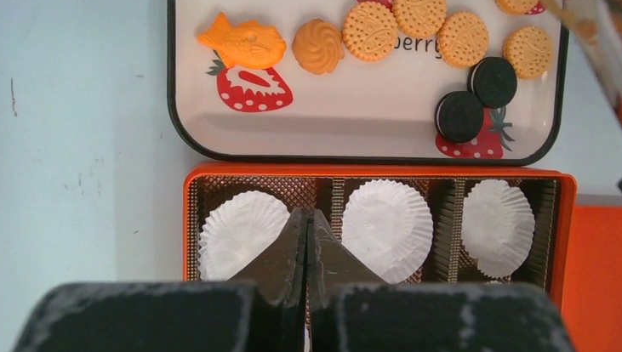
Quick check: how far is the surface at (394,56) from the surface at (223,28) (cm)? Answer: 14.4 cm.
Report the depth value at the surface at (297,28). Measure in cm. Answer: 29.1 cm.
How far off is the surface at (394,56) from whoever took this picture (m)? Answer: 0.314 m.
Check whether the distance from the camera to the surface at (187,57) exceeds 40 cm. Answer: No.
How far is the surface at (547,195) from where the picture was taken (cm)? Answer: 32.5 cm.
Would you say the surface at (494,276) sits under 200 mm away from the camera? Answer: No.
